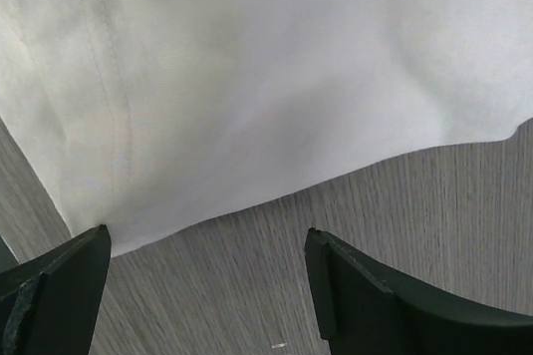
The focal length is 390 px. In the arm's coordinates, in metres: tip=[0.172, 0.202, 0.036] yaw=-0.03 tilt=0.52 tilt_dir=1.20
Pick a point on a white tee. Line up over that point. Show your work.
White tee: at (172, 90)
Where the gripper would land: (199, 213)
Gap right in the image ≈ -0.011 m
Gap up in the image ≈ 0.054 m
Image right, in the arm's axes = (cos(yaw), sin(yaw)) = (cos(-0.03), sin(-0.03)) = (1.000, -0.030)
Image up, in the arm's axes = (-sin(yaw), cos(yaw)) = (0.030, 1.000)
Move = gap right × image right + gap up × image up = -0.011 × (1.000, -0.030) + 0.054 × (0.030, 1.000) = (-0.009, 0.054) m
Goal = tip + move = (0.172, 0.202) + (-0.009, 0.054) = (0.163, 0.256) m
Length of the move = √((-0.009)² + 0.054²) = 0.055 m
Lined up before the move (within 0.02 m)? 0.055 ≥ 0.02, so no
